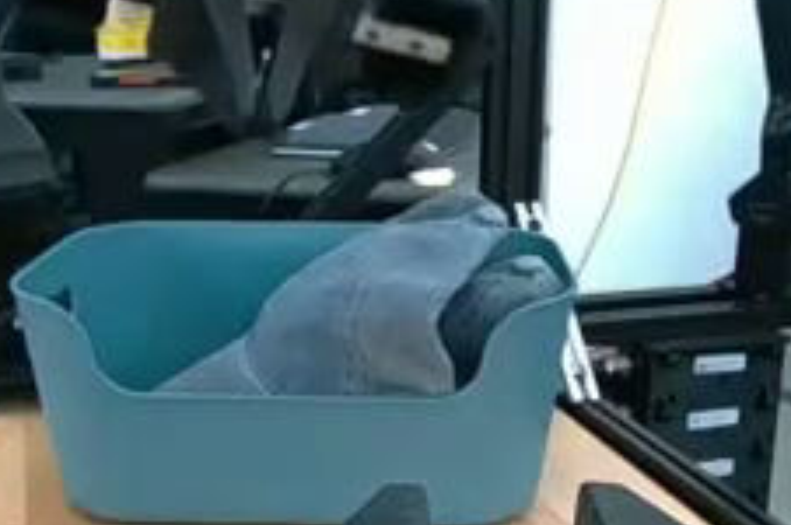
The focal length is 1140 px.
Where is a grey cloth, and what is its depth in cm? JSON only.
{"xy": [376, 327], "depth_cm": 51.0}
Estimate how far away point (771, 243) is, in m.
0.905
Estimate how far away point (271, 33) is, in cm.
44.6
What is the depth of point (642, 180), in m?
3.558
